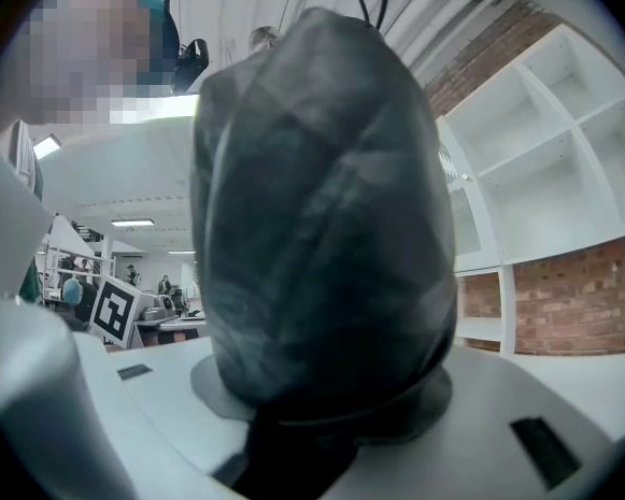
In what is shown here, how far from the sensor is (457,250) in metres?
0.47

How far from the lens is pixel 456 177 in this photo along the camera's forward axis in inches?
17.74

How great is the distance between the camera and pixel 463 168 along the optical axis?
0.42 metres

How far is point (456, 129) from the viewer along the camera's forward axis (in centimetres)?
43.5

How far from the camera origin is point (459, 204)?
1.490 ft

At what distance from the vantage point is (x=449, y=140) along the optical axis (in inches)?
17.53
